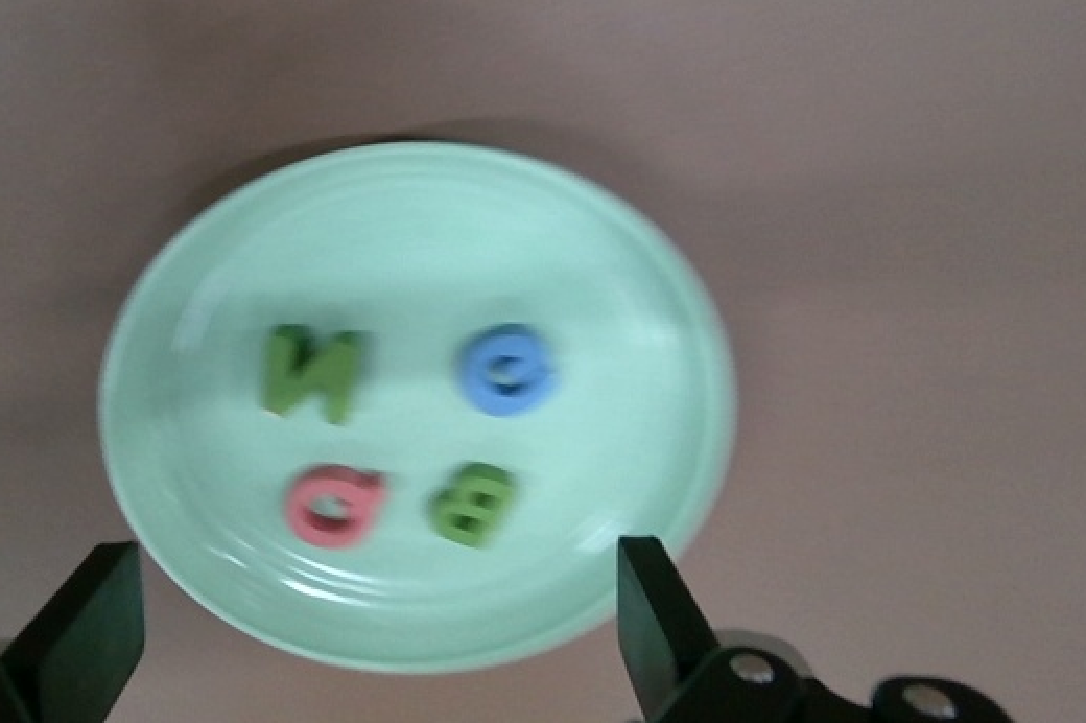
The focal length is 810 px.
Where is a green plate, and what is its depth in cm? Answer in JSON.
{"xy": [412, 245], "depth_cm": 25.3}
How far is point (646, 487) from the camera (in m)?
0.280
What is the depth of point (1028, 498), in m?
0.303
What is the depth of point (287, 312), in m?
0.261
